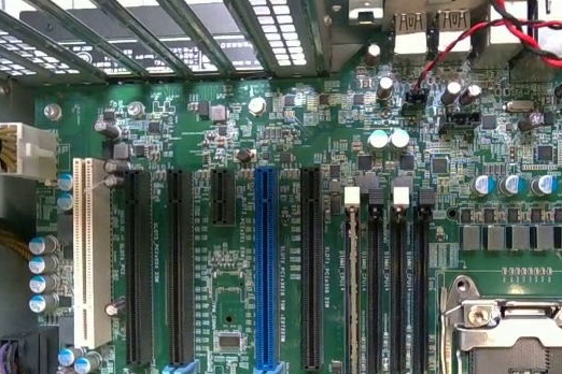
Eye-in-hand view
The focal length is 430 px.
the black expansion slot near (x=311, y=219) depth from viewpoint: 19.3 centimetres
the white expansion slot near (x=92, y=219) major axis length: 8.5 centimetres
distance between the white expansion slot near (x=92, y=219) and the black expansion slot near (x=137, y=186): 2.5 centimetres
